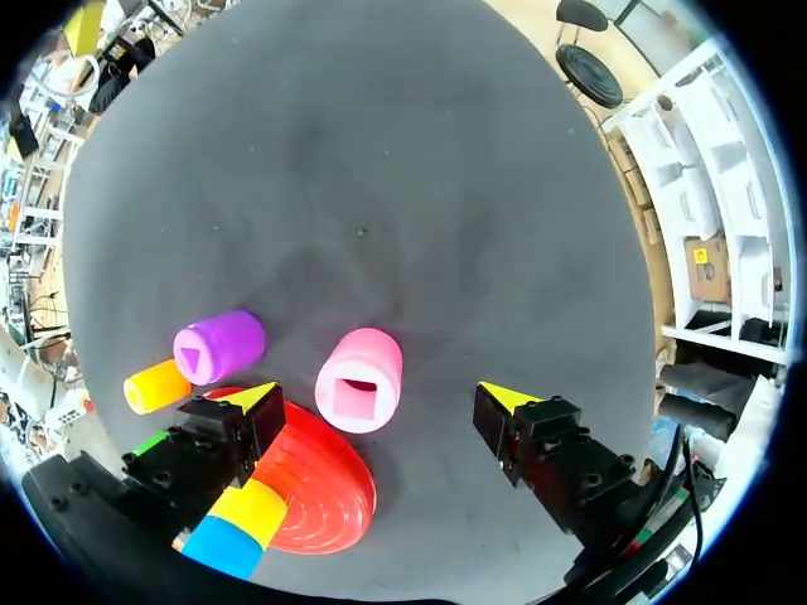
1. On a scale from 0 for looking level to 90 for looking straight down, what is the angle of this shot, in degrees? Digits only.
86
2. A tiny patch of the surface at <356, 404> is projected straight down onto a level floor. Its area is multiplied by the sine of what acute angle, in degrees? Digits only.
69
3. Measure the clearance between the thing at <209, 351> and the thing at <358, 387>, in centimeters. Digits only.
5.1
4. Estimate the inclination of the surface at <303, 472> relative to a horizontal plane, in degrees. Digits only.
4
